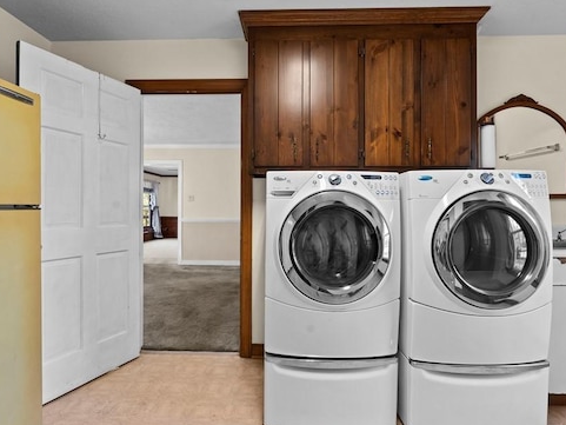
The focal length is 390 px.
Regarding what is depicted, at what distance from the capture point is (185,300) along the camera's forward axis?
174 inches

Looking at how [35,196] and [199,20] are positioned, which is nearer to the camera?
[35,196]

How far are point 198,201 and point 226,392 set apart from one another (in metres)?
5.48

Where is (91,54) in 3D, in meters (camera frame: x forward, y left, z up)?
(2.92, 1.45, 1.20)

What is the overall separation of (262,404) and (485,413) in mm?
1124

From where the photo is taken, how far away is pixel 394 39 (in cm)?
244

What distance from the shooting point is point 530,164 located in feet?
9.16

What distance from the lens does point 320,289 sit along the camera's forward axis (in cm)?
184

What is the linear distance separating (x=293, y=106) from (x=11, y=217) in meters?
1.63

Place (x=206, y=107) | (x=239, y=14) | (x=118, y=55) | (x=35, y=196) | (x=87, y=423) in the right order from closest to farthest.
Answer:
(x=35, y=196)
(x=87, y=423)
(x=239, y=14)
(x=118, y=55)
(x=206, y=107)

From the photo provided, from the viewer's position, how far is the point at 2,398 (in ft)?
4.81

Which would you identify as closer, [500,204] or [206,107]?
[500,204]

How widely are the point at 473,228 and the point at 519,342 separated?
57 cm

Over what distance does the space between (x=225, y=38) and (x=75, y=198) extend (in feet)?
5.10

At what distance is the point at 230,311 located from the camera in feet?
13.1

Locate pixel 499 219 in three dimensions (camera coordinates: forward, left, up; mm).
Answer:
(1849, -1030, -33)

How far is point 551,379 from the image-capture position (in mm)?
2103

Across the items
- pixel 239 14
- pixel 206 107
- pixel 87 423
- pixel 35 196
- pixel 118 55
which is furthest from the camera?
pixel 206 107

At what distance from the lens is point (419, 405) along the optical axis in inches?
73.1

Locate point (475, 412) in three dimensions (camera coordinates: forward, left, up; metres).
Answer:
(1.82, -0.90, -0.93)

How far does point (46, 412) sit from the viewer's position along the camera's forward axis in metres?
2.09

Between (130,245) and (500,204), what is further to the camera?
(130,245)

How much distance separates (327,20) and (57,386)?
2715 millimetres
